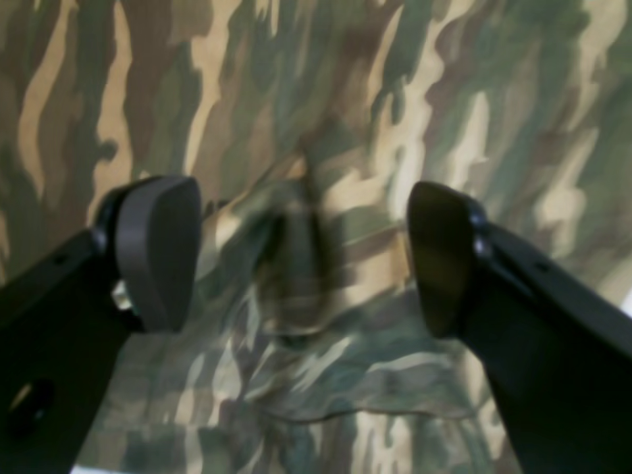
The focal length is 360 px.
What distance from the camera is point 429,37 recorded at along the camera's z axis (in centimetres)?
17.6

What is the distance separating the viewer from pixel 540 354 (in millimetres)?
62

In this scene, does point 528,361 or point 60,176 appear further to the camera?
point 60,176

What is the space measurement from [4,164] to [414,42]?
0.212 metres

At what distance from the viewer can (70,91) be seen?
172mm

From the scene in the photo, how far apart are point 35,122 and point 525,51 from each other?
0.802ft

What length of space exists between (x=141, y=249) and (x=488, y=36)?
0.188 meters

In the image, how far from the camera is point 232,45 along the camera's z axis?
17.3 cm

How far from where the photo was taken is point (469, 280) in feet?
0.240

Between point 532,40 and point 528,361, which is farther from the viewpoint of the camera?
point 532,40

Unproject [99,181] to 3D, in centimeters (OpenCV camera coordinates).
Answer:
(-11.0, -2.8, 17.8)

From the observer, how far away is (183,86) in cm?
17.4

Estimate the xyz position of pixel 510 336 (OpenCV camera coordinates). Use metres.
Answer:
(0.036, 0.018, 0.067)

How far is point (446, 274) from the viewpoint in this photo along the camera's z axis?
0.268ft

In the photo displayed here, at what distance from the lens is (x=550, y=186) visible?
189 mm

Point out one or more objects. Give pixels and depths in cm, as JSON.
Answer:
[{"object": "shirt", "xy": [339, 79], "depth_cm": 17.8}]

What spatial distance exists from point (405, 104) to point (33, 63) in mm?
182
